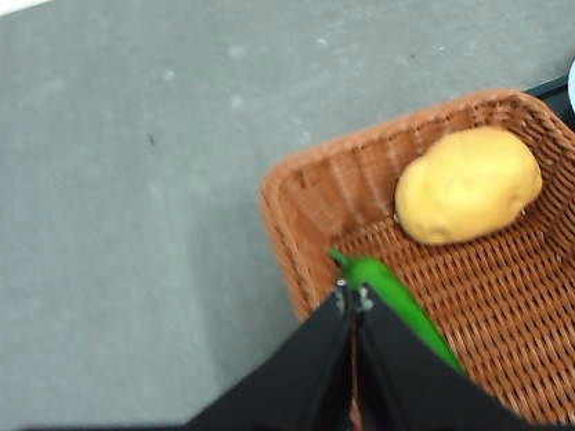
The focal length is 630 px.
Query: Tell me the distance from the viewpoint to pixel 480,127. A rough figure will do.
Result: Close to 41 centimetres.
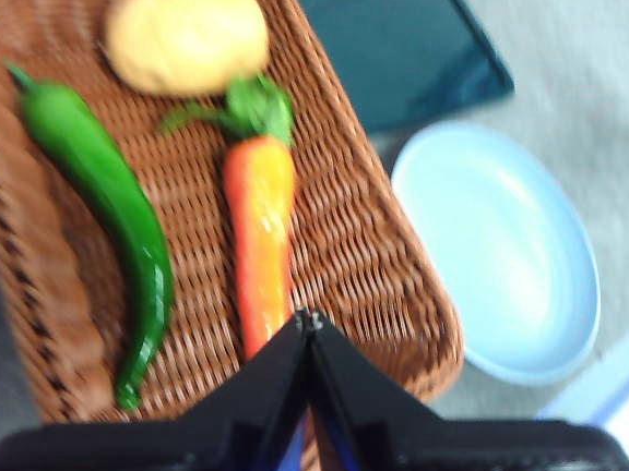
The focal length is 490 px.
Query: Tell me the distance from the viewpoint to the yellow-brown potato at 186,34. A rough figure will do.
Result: Close to 26 centimetres.
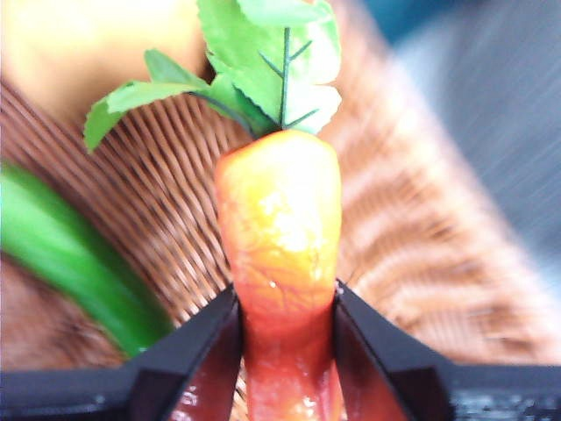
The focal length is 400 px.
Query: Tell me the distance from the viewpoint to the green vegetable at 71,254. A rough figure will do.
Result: Close to 16 centimetres.
